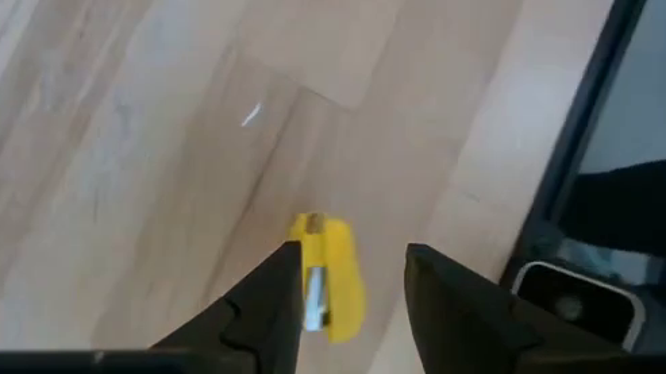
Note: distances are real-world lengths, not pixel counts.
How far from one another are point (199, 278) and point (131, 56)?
2.65 inches

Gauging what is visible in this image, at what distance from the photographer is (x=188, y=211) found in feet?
0.42

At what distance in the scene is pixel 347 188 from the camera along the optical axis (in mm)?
149

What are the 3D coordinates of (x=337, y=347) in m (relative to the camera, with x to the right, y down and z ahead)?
(0.001, 0.056, 0.154)

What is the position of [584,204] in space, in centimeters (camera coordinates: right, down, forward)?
(11.0, 0.8, 19.8)

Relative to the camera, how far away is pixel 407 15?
15.1 centimetres

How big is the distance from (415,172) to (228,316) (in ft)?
0.35

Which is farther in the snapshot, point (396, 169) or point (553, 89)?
point (553, 89)

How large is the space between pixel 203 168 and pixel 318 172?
3.7 centimetres

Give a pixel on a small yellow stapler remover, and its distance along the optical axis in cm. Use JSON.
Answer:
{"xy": [328, 278], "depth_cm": 11.9}

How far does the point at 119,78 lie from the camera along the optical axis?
0.380ft

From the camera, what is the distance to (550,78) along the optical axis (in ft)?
0.60

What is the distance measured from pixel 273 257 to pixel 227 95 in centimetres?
5.7

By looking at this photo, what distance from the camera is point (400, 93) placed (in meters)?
0.15

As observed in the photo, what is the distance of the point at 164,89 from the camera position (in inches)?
4.77

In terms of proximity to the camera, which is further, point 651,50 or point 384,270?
point 651,50

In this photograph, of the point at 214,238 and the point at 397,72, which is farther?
the point at 397,72

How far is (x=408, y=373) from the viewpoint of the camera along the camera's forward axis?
168 millimetres
